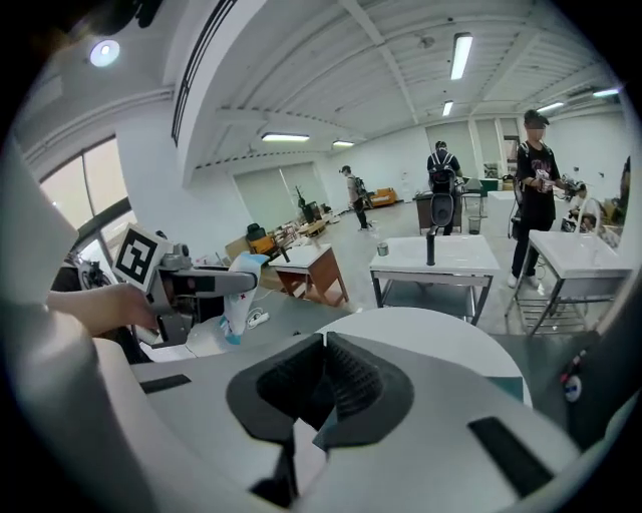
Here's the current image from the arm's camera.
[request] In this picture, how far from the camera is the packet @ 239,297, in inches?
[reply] Approximately 7.9 inches
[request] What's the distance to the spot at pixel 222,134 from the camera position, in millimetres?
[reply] Approximately 1937 millimetres
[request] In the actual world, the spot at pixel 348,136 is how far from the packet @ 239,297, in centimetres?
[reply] Approximately 598.7 centimetres
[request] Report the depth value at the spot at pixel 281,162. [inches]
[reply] Approximately 174.9 inches
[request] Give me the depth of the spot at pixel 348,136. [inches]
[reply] Approximately 169.2 inches
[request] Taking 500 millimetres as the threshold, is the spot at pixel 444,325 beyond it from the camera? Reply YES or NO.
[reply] NO
